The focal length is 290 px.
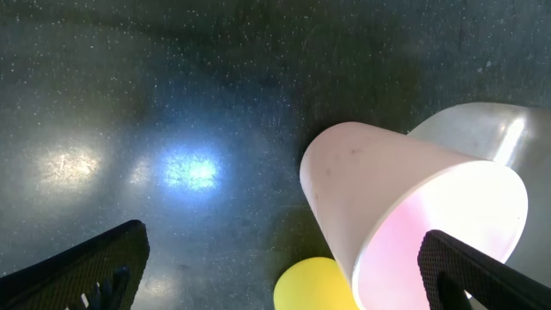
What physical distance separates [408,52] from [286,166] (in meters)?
0.102

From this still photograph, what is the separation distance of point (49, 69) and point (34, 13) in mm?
21

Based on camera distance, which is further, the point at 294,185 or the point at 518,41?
the point at 518,41

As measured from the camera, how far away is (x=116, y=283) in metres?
0.083

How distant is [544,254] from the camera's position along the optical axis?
316 millimetres

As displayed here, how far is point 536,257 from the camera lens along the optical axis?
0.313 m

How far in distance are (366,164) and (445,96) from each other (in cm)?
11.9

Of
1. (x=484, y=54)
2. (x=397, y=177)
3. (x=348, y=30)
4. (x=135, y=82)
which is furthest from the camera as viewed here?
(x=484, y=54)

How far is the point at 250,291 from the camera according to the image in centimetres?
19.5

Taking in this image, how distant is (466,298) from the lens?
3.22 inches

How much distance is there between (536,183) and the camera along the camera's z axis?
26.4 cm

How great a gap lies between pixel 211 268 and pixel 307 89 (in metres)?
0.126

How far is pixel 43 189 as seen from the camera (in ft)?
0.437

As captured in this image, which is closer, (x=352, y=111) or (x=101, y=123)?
(x=101, y=123)

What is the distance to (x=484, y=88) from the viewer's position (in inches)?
8.17

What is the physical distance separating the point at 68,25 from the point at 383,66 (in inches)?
6.29

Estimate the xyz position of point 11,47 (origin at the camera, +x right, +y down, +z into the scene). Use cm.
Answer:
(-10.4, -4.2, 11.0)

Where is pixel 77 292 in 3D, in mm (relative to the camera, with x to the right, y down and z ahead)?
(-45, 31, 63)

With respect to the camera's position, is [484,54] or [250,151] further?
[484,54]

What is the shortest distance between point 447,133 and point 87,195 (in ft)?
0.756

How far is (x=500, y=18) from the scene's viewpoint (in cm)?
19.5

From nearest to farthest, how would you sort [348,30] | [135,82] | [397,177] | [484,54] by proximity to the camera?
[397,177]
[135,82]
[348,30]
[484,54]

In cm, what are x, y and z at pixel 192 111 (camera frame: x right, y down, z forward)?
(-4.2, -2.2, 14.4)
